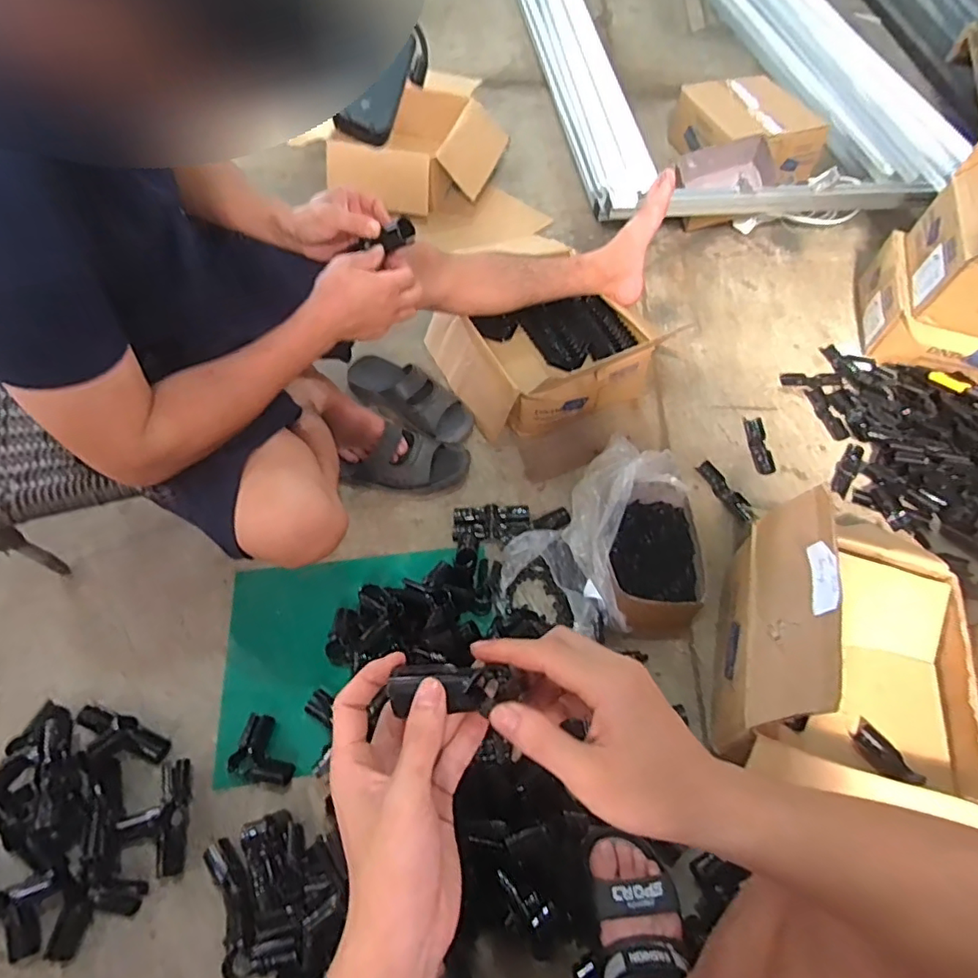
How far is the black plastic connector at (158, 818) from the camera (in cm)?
73.6
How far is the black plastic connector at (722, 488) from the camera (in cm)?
104.5
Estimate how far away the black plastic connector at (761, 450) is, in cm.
110.2
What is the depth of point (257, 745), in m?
0.757
